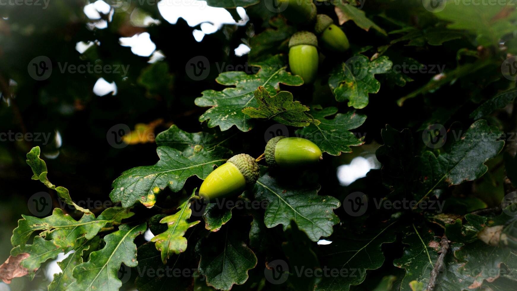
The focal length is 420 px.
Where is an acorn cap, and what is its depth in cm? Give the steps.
Pixel: (246, 167)
Edges: (236, 155), (257, 179)
Span in pixels = √((257 - 236)² + (179 - 155)²) = 32 px
True span ≈ 1.4 cm
Depth = focal length × true span / span in pixels = 420 × 1.4 / 32 = 18.4 cm
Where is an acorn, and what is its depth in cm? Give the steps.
Pixel: (230, 178)
Edges: (200, 196), (256, 162)
Span in pixels = √((256 - 200)² + (196 - 162)²) = 66 px
True span ≈ 2.9 cm
Depth = focal length × true span / span in pixels = 420 × 2.9 / 66 = 18.5 cm
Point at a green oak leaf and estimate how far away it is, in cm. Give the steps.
Pixel: (164, 175)
Edges: (109, 196), (227, 150)
Span in pixels = √((227 - 109)² + (196 - 150)²) = 127 px
True span ≈ 5.7 cm
Depth = focal length × true span / span in pixels = 420 × 5.7 / 127 = 18.9 cm
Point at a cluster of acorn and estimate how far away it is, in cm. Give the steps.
Pixel: (250, 166)
Edges: (199, 190), (314, 143)
Span in pixels = √((314 - 199)² + (190 - 143)²) = 124 px
True span ≈ 5.5 cm
Depth = focal length × true span / span in pixels = 420 × 5.5 / 124 = 18.6 cm
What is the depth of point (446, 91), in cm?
24.9
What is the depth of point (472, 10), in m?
0.177
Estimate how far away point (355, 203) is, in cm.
22.7
